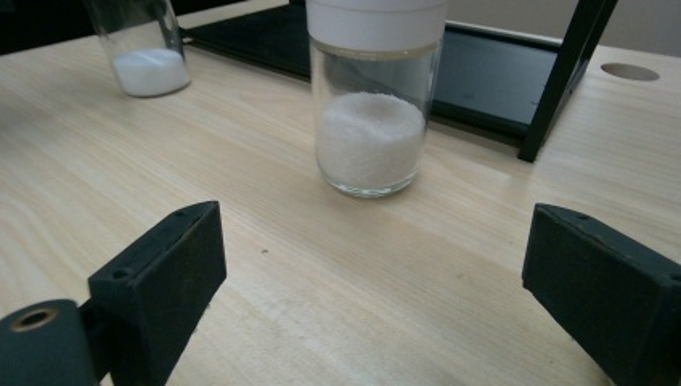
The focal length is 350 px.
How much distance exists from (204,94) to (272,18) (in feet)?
0.696

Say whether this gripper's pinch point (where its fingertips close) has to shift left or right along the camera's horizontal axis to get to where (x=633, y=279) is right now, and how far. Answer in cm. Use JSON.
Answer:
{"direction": "right", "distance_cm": 4.4}

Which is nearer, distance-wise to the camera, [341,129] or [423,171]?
[341,129]

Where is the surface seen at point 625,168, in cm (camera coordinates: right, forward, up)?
(17.9, 21.8, 1.6)

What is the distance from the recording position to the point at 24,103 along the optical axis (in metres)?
0.283

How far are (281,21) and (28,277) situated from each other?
0.389 m

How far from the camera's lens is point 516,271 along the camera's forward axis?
0.156m

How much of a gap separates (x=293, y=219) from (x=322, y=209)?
0.016 meters

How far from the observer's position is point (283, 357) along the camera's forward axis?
12.6cm

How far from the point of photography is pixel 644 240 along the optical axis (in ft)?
0.559

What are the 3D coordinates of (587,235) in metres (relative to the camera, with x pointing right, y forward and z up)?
(0.052, 0.073, -0.009)

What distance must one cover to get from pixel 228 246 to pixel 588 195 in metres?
0.198

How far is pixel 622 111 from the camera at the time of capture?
278mm

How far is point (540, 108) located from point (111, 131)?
284 millimetres

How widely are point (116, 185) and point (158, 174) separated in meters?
0.023

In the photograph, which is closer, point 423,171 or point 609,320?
point 609,320

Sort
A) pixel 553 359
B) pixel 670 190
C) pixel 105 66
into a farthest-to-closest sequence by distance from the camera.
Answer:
pixel 105 66 > pixel 670 190 > pixel 553 359

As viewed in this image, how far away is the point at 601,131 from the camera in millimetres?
254

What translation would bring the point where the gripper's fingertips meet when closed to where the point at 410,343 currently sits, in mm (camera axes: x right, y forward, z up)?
(18, 18, -50)

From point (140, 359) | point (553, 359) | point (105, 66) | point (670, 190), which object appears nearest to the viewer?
point (140, 359)

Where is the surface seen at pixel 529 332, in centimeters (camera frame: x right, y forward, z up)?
(7.3, 13.4, -5.4)

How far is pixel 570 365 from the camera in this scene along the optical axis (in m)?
0.124

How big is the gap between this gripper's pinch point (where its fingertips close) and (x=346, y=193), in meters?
0.080

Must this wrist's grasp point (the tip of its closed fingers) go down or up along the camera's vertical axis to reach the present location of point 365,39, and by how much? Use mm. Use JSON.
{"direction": "up", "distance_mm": 65}

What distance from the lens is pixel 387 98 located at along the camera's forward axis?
0.497 ft

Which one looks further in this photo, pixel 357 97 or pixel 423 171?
pixel 423 171

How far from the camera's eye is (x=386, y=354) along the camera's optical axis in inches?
5.02
